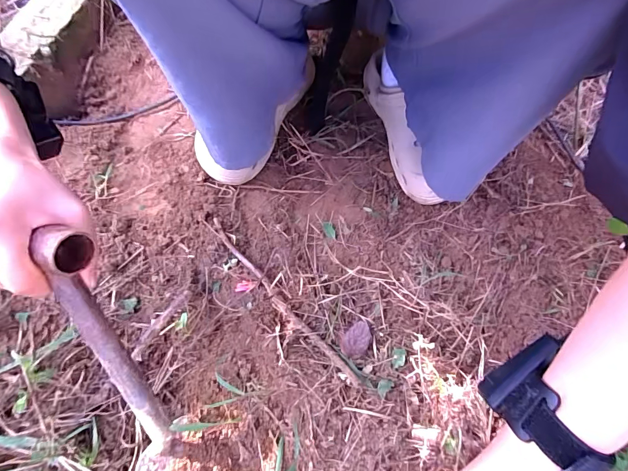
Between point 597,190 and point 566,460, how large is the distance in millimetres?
148

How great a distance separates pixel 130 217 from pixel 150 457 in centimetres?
28.9

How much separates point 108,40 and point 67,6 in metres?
0.06

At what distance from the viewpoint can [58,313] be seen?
45.0 cm

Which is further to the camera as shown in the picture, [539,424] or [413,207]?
[413,207]

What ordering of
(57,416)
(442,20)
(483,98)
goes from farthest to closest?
(57,416) → (483,98) → (442,20)

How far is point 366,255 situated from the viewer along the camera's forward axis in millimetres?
447

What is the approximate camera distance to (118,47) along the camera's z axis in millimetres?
572

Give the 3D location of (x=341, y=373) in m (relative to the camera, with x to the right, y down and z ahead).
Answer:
(0.032, 0.151, 0.396)

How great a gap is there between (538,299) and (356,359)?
232mm

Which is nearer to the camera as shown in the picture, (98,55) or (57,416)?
(57,416)

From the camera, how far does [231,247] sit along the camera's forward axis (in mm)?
456

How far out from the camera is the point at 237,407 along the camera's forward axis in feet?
1.30

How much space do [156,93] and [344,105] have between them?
288mm

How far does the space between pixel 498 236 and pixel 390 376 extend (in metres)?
0.22

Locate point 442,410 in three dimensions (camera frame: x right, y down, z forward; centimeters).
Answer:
(13.9, 18.8, 38.1)

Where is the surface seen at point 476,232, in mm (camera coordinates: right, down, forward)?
(211, -4, 451)

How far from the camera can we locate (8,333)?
1.449 feet

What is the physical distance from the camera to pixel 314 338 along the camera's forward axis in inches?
15.89

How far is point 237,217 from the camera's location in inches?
18.97

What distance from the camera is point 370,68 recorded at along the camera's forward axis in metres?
0.52

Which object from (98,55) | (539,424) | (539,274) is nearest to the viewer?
(539,424)
